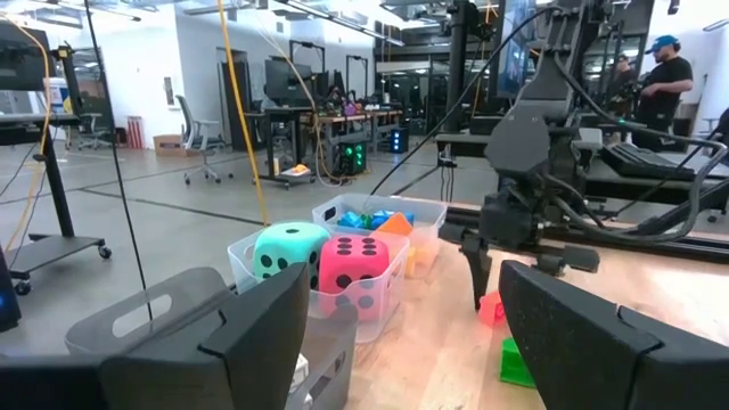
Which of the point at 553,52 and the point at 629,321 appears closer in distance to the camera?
the point at 629,321

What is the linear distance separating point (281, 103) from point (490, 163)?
13.545 ft

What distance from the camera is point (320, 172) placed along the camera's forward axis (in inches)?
179.05

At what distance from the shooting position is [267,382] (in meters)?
0.074

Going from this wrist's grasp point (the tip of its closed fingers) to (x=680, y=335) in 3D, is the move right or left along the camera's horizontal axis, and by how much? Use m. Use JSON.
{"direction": "right", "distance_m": 0.043}

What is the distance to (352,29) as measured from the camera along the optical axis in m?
5.209

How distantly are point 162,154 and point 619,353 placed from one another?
6.556 meters

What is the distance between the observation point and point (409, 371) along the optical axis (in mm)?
364

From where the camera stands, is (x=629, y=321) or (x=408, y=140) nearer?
(x=629, y=321)

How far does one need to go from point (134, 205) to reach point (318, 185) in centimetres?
181.5

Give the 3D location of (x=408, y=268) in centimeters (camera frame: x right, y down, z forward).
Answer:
(5.8, 8.5, 53.0)

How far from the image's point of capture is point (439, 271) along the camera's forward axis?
563 mm

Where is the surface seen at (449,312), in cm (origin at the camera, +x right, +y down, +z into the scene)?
(10.2, 12.9, 45.8)

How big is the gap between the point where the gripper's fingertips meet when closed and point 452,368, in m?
0.302

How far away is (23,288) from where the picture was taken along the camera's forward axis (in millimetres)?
2021

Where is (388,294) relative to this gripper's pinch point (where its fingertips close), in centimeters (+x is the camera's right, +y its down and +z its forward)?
(1.5, 8.0, 31.9)

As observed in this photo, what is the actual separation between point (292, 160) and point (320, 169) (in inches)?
16.43

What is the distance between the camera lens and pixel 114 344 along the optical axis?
308 millimetres

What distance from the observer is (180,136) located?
5613mm

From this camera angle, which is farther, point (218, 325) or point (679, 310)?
point (679, 310)

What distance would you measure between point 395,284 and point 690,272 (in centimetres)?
47.5

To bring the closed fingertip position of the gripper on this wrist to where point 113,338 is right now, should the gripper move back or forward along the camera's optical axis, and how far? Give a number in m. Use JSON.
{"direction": "forward", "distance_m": 0.200}

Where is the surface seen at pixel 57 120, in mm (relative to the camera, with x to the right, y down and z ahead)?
(-1705, -487, 2005)

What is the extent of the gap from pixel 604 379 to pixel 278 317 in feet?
0.209

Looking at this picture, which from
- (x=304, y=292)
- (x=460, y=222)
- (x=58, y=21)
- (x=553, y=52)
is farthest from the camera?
(x=58, y=21)

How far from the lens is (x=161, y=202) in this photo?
358.3cm

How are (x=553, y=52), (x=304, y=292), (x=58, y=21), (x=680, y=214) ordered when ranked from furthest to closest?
(x=58, y=21)
(x=680, y=214)
(x=553, y=52)
(x=304, y=292)
